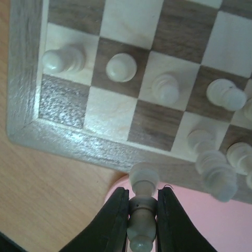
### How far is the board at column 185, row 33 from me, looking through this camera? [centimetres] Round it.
That's 11 centimetres.

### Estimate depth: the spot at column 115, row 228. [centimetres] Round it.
6 centimetres from the camera.

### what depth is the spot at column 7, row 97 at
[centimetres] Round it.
About 14 centimetres.

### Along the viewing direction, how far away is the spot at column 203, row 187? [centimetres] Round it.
The spot at column 203, row 187 sits about 15 centimetres away.

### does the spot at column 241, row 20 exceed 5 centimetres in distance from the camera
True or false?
true

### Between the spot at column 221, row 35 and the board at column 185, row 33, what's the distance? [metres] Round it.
~0.02 metres

